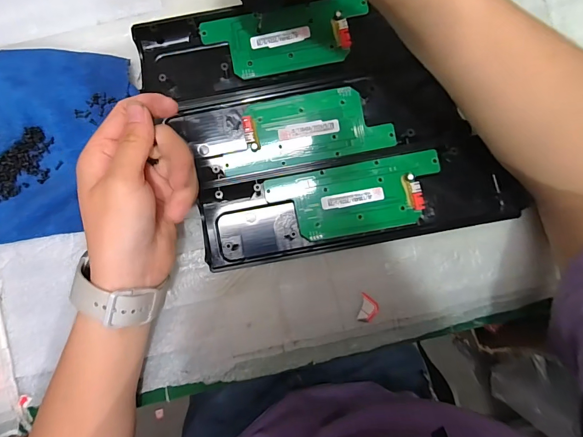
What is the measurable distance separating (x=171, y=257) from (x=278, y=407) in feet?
0.905

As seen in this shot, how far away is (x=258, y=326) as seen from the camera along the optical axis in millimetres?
304

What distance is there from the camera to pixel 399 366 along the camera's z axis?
19.94 inches

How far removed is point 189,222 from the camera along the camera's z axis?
294 millimetres

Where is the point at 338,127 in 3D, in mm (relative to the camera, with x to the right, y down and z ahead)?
(36, -74, 295)

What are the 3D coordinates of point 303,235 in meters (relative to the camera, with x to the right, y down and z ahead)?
(0.008, 0.013, 0.294)

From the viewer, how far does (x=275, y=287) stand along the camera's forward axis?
0.999ft

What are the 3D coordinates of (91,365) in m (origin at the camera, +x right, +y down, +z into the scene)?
(-0.130, 0.095, 0.230)

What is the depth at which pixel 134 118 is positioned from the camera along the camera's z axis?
21.4cm

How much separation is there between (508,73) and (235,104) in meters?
0.188

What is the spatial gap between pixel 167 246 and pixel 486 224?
9.86 inches

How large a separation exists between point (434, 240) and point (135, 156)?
238 millimetres

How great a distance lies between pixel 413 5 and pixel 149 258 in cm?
20.2

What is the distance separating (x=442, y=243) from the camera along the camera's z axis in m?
0.313

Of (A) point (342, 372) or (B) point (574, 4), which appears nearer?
(B) point (574, 4)

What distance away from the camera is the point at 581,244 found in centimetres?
25.9

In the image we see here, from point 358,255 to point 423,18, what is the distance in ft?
0.582

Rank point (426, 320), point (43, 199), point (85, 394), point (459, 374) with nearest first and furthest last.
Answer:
point (85, 394), point (43, 199), point (426, 320), point (459, 374)

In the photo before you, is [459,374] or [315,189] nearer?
[315,189]

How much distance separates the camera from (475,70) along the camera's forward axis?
0.210 metres

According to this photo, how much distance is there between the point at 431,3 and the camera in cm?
18.3

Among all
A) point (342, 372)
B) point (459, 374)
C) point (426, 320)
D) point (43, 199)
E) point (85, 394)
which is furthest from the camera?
point (459, 374)
